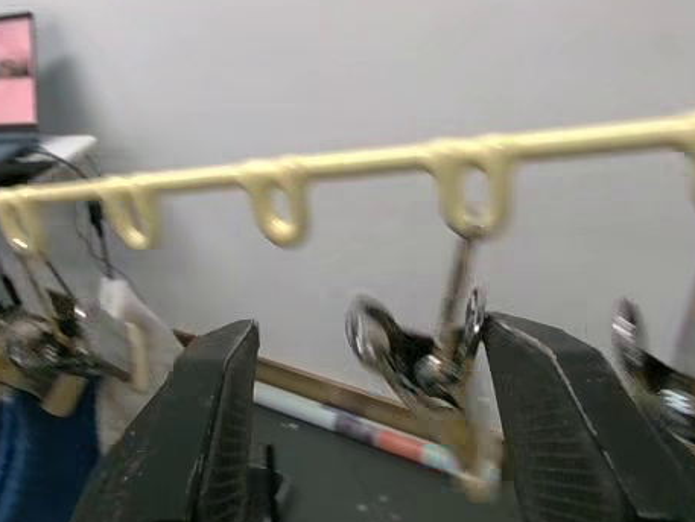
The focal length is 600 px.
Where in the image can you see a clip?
(418, 341)

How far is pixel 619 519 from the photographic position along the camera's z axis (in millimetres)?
61

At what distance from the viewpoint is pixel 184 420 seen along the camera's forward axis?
0.070 metres

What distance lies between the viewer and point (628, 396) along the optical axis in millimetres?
73

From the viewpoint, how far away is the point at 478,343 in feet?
0.370

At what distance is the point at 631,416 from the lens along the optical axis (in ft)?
0.228

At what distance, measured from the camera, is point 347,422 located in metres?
1.161

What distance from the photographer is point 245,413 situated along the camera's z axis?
0.283 feet
